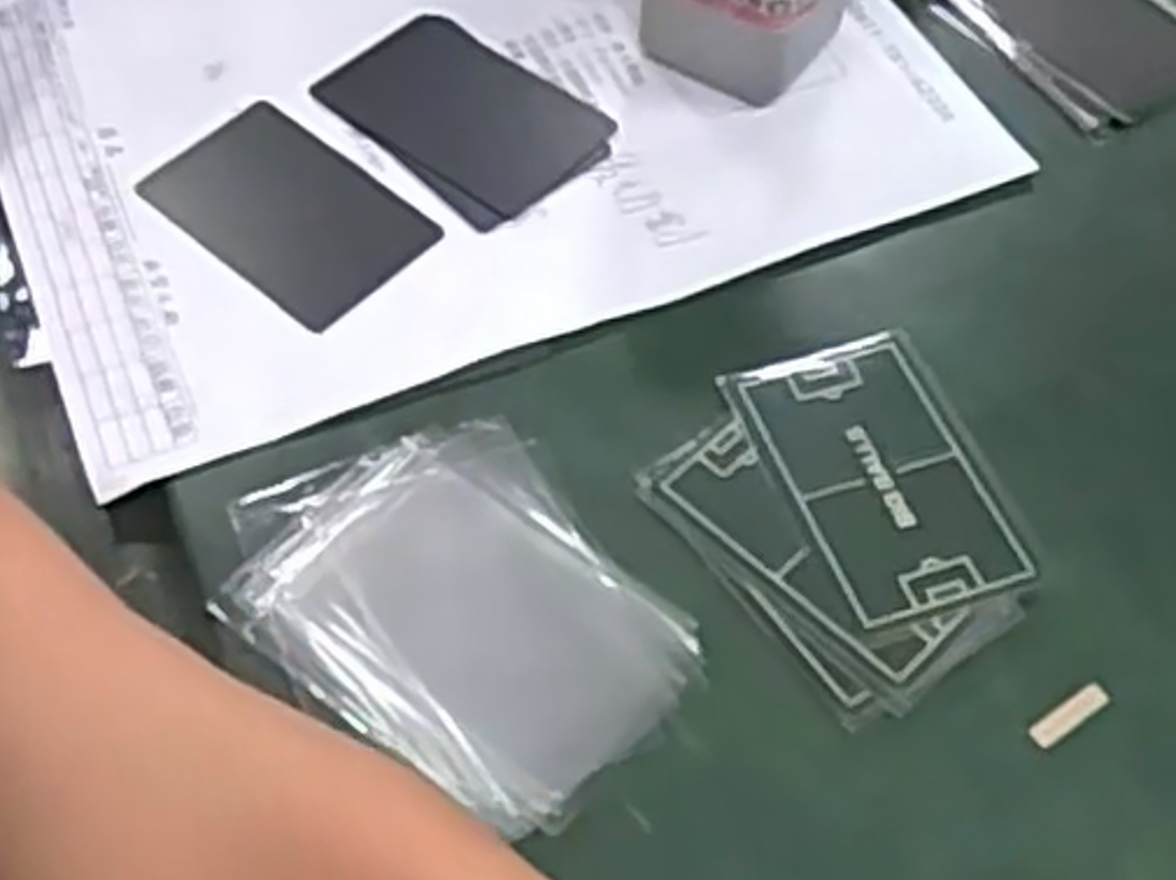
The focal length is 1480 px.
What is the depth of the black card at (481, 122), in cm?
48.3
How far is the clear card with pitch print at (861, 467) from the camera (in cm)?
39.5
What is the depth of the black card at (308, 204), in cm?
45.4
